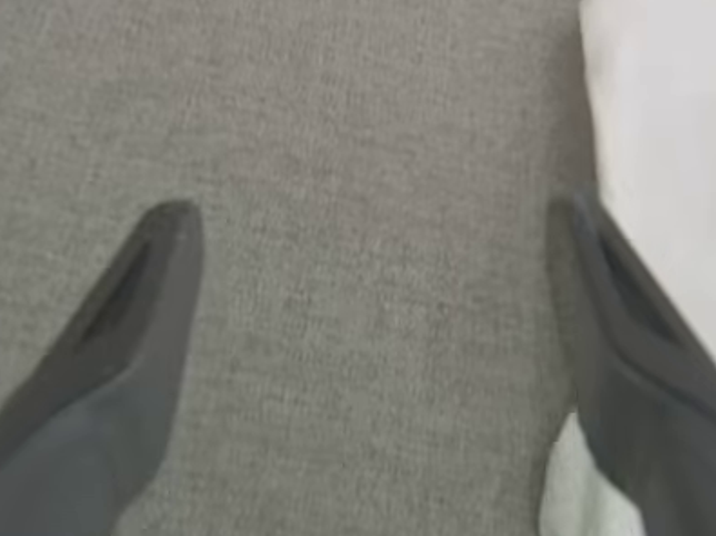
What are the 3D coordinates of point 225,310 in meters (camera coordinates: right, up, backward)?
(-0.026, -0.008, -0.173)

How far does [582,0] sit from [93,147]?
133 millimetres

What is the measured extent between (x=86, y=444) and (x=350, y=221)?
0.112 meters

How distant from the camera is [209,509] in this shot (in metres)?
0.159

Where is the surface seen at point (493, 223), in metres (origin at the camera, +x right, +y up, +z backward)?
(0.030, 0.010, -0.196)

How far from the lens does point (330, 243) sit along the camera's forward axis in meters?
0.185

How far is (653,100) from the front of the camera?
212 mm

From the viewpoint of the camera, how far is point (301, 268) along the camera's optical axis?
0.592ft

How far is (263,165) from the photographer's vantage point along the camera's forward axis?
0.189 meters

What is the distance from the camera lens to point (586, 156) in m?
0.212

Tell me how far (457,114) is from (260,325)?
2.86 inches

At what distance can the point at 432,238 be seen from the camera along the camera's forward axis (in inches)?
7.51

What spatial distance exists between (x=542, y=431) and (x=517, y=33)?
0.106m

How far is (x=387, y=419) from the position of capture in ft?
0.567

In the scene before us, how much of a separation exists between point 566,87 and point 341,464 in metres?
0.113

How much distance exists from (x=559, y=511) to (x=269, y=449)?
0.053 meters

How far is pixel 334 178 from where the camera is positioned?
7.54 inches

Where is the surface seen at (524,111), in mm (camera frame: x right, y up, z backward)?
(41, 39, -213)
